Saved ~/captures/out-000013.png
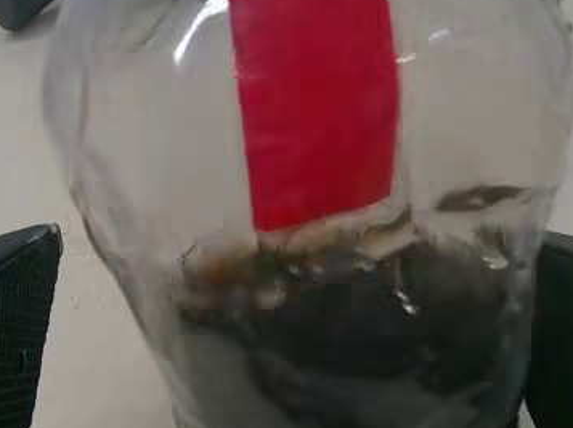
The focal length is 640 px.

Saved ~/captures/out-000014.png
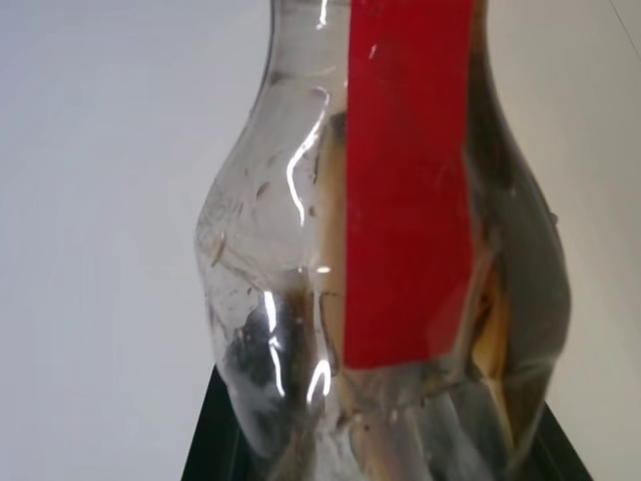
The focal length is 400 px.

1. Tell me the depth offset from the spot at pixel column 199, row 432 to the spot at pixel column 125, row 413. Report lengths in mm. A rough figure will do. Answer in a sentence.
The spot at pixel column 125, row 413 is farther from the camera than the spot at pixel column 199, row 432 by 218mm.
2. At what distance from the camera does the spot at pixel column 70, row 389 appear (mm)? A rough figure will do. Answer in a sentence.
The spot at pixel column 70, row 389 sits 283mm from the camera.
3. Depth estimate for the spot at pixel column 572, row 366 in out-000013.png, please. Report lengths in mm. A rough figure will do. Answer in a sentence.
The picture puts the spot at pixel column 572, row 366 in out-000013.png at a depth of 81mm.
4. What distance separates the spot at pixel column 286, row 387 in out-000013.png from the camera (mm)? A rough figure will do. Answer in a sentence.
The depth of the spot at pixel column 286, row 387 in out-000013.png is 81mm.
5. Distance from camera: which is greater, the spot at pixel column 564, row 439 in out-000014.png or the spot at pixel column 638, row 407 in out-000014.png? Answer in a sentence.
Of the pair the spot at pixel column 564, row 439 in out-000014.png and the spot at pixel column 638, row 407 in out-000014.png, the one farther out is the spot at pixel column 638, row 407 in out-000014.png.
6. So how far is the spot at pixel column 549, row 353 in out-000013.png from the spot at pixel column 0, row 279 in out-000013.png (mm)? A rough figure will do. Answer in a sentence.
The vector from the spot at pixel column 549, row 353 in out-000013.png to the spot at pixel column 0, row 279 in out-000013.png has a length of 69mm.
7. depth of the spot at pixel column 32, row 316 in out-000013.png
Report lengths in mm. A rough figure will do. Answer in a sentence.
The distance between the lens and the spot at pixel column 32, row 316 in out-000013.png is 85mm.
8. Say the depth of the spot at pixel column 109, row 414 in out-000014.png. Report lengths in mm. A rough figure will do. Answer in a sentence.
The estimated depth of the spot at pixel column 109, row 414 in out-000014.png from the camera is 282mm.
